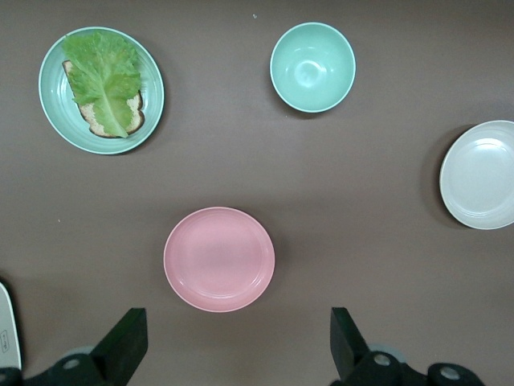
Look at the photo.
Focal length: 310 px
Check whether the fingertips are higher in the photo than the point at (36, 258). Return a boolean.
false

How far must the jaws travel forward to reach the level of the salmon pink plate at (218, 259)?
around 0.408 meters

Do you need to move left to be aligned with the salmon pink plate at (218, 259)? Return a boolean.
true

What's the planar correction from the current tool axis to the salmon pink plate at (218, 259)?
left: 0.066 meters, down: 0.090 meters

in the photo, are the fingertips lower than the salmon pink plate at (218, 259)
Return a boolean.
true

